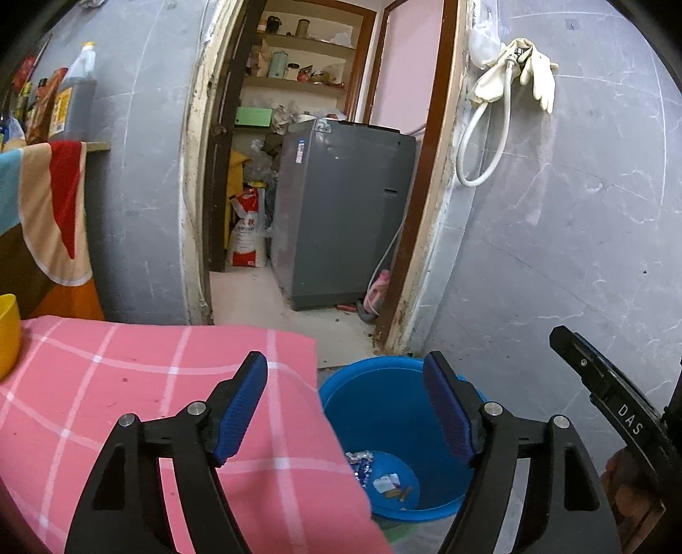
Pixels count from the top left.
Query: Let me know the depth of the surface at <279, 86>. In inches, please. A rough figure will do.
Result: about 55 in
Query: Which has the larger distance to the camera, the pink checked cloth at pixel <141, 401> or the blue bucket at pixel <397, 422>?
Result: the blue bucket
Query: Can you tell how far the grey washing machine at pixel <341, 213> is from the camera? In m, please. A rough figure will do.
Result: about 1.04 m
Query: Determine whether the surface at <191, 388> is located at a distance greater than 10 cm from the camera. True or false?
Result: true
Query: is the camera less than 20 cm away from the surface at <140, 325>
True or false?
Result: false
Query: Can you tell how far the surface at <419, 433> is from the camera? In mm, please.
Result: about 434 mm
